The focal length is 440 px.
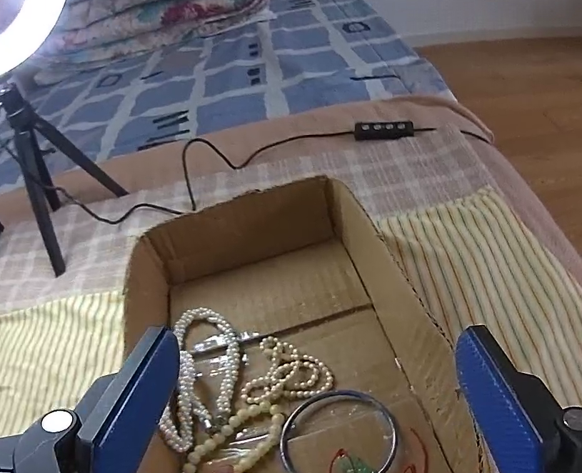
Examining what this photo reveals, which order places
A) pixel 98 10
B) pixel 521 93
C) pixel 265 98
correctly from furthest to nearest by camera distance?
pixel 521 93, pixel 98 10, pixel 265 98

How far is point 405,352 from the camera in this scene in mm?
265

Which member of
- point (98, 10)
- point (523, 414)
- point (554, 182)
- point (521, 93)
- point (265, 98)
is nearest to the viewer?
point (523, 414)

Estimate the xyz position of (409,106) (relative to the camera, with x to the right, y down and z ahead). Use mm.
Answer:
(155, -171, 545)

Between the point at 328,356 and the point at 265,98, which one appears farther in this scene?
the point at 265,98

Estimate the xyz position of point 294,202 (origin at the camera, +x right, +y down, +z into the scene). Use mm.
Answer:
(3, -27, 349)

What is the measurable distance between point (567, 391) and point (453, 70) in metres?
1.35

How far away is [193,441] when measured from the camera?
0.26 meters

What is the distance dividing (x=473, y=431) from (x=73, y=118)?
2.786 ft

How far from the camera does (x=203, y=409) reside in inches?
10.63

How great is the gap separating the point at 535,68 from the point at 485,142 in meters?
1.13

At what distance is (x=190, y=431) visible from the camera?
0.26 meters

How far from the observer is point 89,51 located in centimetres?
101.0

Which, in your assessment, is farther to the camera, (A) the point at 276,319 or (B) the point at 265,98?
(B) the point at 265,98

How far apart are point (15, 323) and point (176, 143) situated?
1.029 ft

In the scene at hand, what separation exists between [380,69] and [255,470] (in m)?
0.64

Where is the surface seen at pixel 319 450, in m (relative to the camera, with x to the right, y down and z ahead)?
(0.015, 0.127, 0.240)

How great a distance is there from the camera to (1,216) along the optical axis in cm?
53.8

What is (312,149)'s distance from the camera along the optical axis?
495mm

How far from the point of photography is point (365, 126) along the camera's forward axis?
497mm

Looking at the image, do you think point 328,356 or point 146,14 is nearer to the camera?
point 328,356

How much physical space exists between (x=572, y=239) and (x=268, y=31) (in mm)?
809

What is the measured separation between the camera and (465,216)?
357 millimetres
